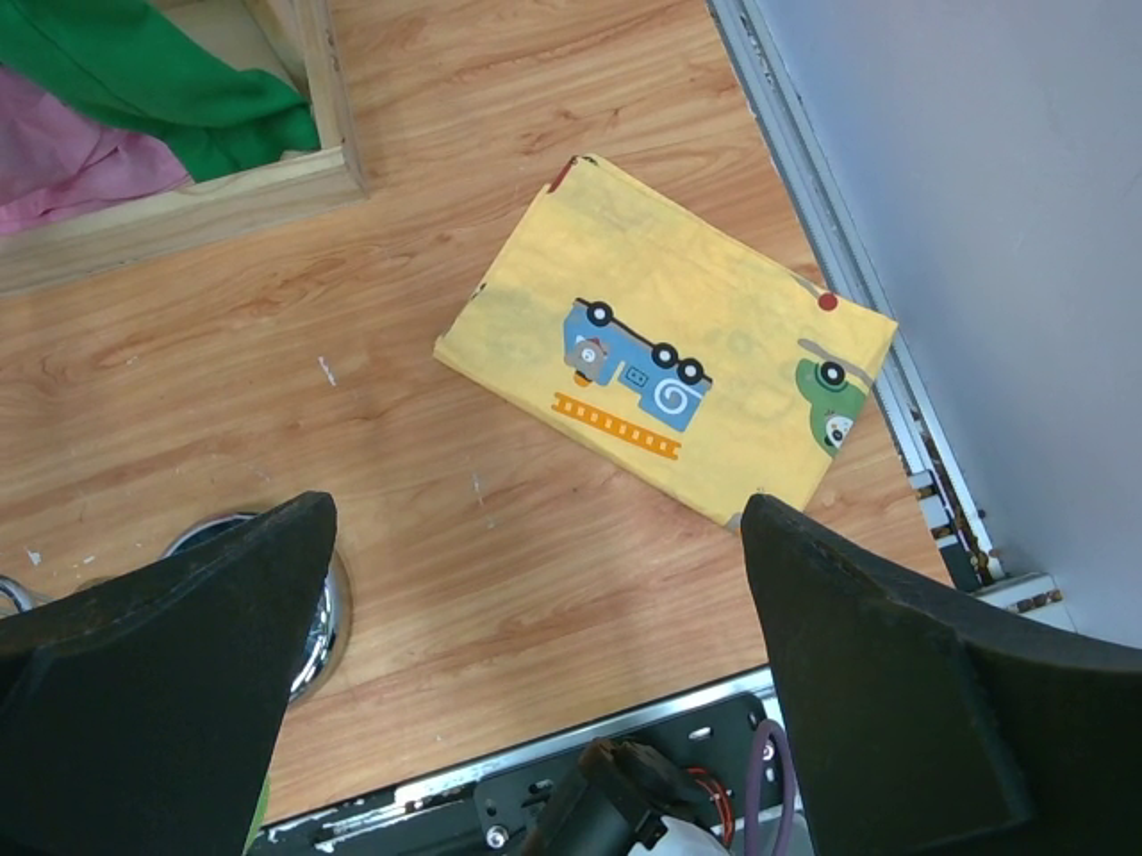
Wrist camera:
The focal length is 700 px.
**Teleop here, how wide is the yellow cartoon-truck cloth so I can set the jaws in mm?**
About 188 millimetres

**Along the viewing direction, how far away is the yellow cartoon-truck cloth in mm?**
About 502 millimetres

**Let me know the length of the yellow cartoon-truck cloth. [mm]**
About 282 millimetres

